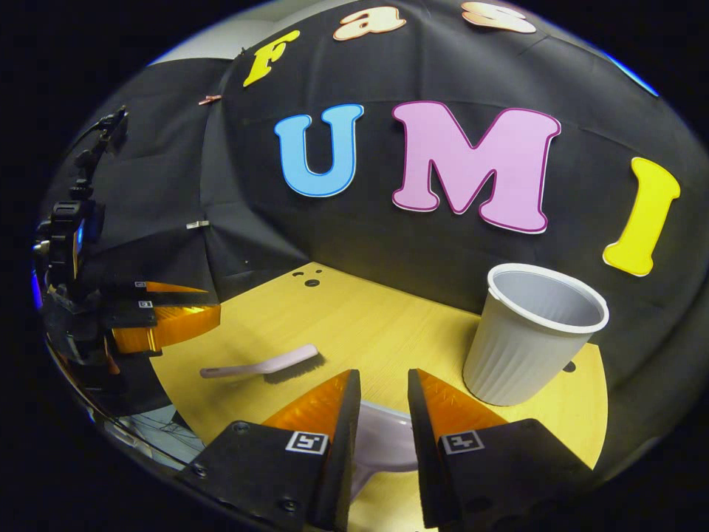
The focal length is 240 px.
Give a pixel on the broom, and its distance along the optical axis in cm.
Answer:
(261,366), 37.0 cm

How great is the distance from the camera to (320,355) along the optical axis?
0.47m

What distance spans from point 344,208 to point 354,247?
140 mm

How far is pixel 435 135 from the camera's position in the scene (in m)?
0.40

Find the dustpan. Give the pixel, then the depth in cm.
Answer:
[379, 444], 25.8 cm

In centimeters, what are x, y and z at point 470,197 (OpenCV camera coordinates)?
(23.7, -16.4, 43.0)

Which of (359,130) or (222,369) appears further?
(359,130)

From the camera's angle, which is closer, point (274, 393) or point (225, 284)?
point (274, 393)

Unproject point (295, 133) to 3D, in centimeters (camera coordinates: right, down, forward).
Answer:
(-18.3, -43.7, 57.5)

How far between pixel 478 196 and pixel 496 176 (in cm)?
6.5

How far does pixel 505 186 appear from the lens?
14.50 inches

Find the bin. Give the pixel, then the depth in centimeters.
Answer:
(535, 335), 21.4 centimeters

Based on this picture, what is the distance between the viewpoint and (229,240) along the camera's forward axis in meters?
0.80

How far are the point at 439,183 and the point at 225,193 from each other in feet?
2.42

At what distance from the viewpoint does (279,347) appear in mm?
492

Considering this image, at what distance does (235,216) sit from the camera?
79.0 centimetres

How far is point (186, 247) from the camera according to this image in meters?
0.73

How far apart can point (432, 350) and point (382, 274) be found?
1.028 ft

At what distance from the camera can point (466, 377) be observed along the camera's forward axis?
36.3 cm

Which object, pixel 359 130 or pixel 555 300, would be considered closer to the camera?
pixel 555 300
